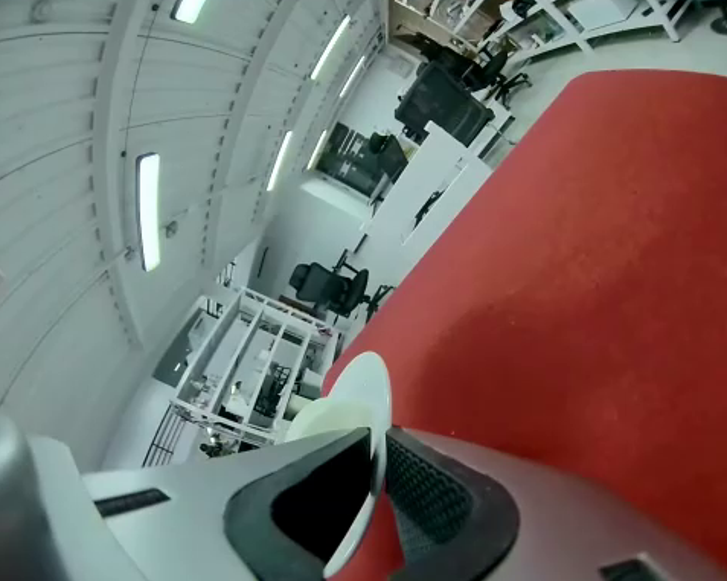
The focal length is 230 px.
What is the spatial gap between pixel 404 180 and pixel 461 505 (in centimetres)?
66.1

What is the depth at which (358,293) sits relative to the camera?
2492mm

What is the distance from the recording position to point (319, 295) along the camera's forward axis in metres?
2.660

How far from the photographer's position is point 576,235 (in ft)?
0.430

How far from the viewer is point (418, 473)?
7.0 centimetres

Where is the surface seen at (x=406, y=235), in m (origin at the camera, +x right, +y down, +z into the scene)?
(0.128, -0.168, 0.689)

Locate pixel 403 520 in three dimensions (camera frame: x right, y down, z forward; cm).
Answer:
(1.7, 10.3, 7.4)

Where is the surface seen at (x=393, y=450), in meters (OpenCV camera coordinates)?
(0.013, 0.070, 0.086)

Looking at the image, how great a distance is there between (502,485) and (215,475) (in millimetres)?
90

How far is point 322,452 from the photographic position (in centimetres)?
7.3

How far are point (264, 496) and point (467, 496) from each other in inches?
2.32

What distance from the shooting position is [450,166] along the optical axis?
54.6cm

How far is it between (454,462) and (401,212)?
656 millimetres

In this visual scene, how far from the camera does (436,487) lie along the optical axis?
6.0 centimetres

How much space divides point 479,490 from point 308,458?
0.057 m

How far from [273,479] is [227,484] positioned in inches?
0.56

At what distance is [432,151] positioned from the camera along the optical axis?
53.7 cm

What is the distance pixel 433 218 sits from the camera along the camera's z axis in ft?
2.083
